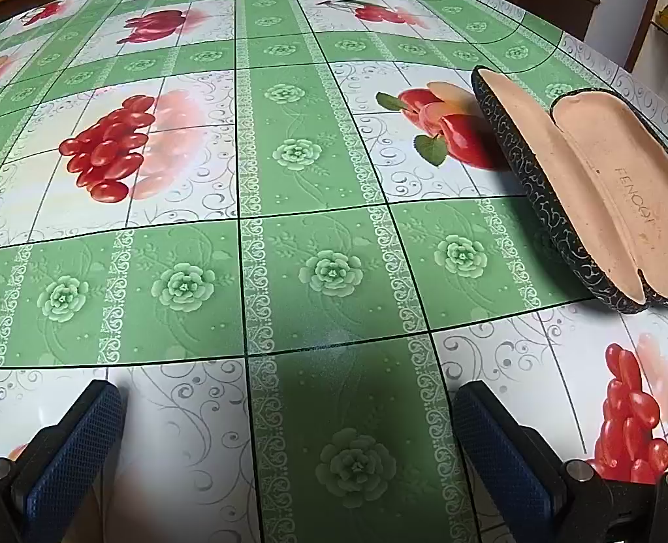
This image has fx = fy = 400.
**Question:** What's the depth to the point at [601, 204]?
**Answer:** 16.5 cm

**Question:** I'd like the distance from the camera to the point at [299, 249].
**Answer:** 14.6 cm

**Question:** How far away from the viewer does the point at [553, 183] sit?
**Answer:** 13.6 cm

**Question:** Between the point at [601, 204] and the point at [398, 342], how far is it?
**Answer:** 13.1 cm

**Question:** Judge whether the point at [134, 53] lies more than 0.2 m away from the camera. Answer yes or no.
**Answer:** yes

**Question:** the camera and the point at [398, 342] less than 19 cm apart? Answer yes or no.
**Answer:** yes

